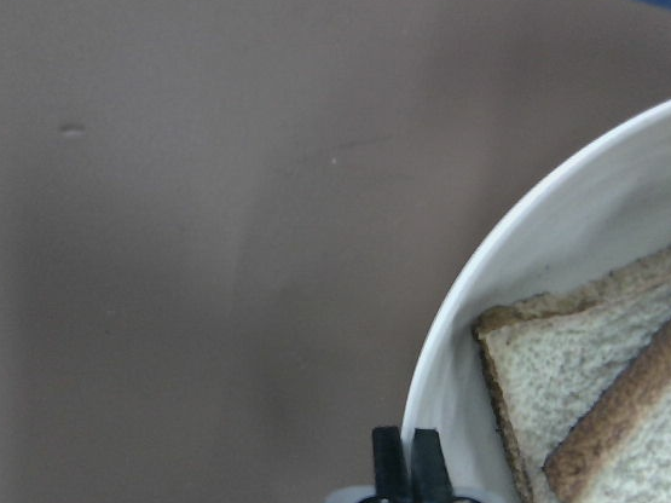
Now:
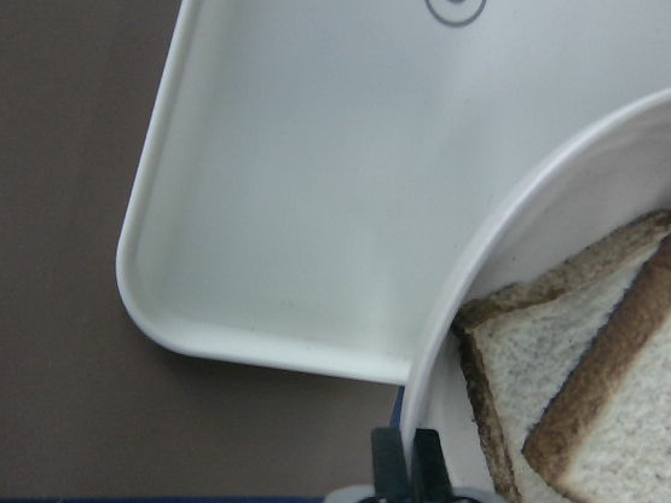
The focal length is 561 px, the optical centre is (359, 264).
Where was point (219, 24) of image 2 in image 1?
out of view
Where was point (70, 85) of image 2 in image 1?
out of view
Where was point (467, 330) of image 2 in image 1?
moved
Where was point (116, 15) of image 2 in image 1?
out of view
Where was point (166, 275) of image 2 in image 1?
out of view
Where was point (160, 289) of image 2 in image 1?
out of view
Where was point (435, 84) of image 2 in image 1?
out of view
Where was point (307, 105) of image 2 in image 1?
out of view
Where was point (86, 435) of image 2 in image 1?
out of view
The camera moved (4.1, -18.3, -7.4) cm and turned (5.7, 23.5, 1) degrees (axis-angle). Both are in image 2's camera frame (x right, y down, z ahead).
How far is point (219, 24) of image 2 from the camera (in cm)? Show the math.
In image 1: out of view, so can't triangulate
Depth by eye ≈ 20.4 cm
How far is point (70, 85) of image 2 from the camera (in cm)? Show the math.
In image 1: out of view, so can't triangulate
Depth by eye ≈ 18.7 cm
